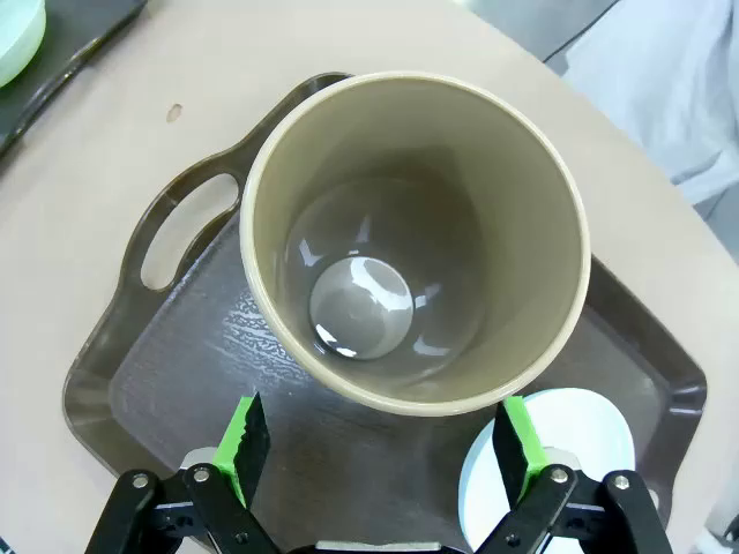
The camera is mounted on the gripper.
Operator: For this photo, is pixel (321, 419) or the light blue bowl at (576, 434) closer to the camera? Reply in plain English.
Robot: In this photo, of pixel (321, 419) and the light blue bowl at (576, 434), the one closer to the camera is the light blue bowl at (576, 434).
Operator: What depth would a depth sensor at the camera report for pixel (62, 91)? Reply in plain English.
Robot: The camera is separated from pixel (62, 91) by 0.252m.
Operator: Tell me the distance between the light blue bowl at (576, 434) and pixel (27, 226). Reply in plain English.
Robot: A straight line from the light blue bowl at (576, 434) to pixel (27, 226) would be 0.390m long.
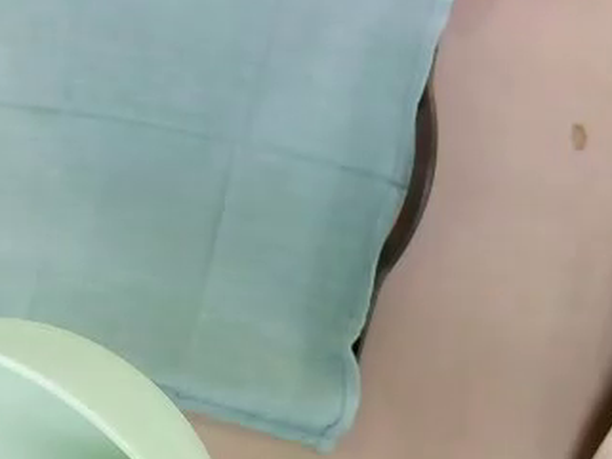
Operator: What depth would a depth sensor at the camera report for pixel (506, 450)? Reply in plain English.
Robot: The camera is separated from pixel (506, 450) by 0.425m.
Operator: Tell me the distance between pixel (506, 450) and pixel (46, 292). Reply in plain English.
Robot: A straight line from pixel (506, 450) to pixel (46, 292) would be 0.313m long.
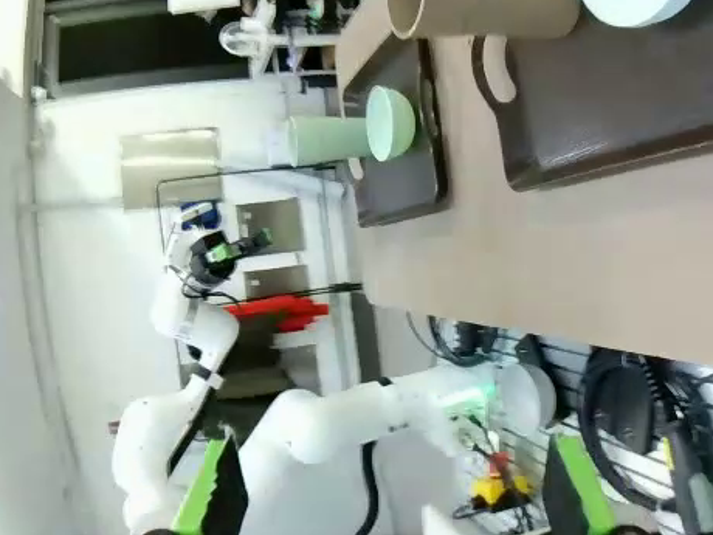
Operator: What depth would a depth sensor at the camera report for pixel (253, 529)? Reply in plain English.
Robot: The camera is separated from pixel (253, 529) by 4.415m.
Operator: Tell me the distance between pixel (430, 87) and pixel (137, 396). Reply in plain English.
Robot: A straight line from pixel (430, 87) to pixel (137, 396) would be 4.087m long.
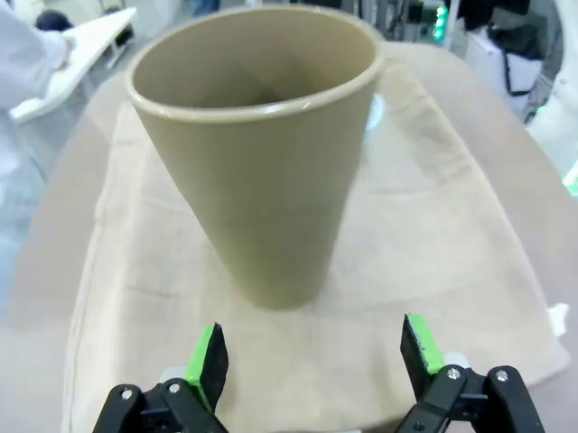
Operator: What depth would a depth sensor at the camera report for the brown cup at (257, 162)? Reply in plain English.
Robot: The camera is separated from the brown cup at (257, 162) by 0.089m.
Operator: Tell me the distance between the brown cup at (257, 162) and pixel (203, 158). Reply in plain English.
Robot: A straight line from the brown cup at (257, 162) to pixel (203, 158) would be 0.016m long.
